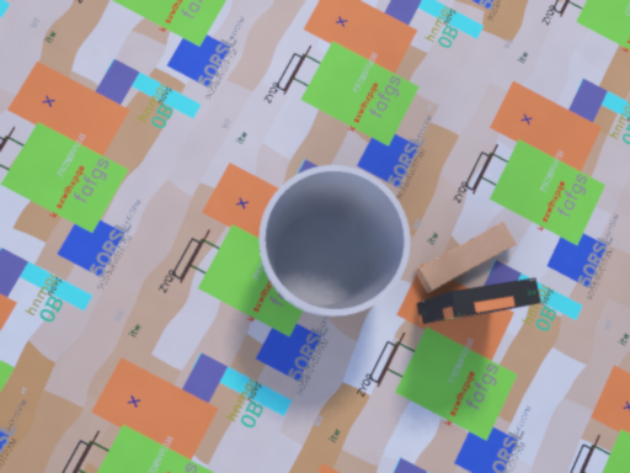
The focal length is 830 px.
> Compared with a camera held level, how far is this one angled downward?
~80 deg
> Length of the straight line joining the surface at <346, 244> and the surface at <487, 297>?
~5.1in
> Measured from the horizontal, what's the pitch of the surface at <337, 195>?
~84 deg
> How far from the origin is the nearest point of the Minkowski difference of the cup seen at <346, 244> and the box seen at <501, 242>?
~1.1in
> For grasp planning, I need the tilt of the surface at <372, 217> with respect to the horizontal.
~84 deg
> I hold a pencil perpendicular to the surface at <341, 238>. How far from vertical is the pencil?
~0 deg
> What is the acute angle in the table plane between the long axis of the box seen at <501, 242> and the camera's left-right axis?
~29 deg
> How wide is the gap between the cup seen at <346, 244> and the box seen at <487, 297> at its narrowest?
~1.1in
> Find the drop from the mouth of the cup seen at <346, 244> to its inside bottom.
~3.6in
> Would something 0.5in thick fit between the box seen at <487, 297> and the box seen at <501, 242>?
No
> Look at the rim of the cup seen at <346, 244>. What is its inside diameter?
~3.2in
